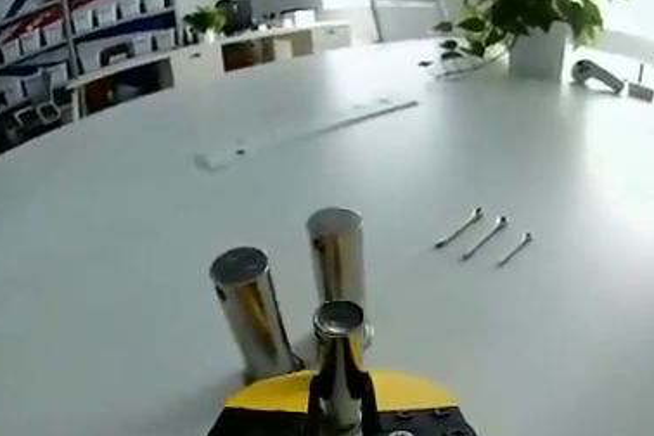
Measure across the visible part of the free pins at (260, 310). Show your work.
Physical span: about 1.8 cm
Endpoints: (228, 321), (278, 305)
Span in pixels = sqrt((278 - 228)^2 + (321 - 305)^2) = 52 px
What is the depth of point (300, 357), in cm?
15.5
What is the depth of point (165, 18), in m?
4.04
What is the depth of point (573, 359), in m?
0.13
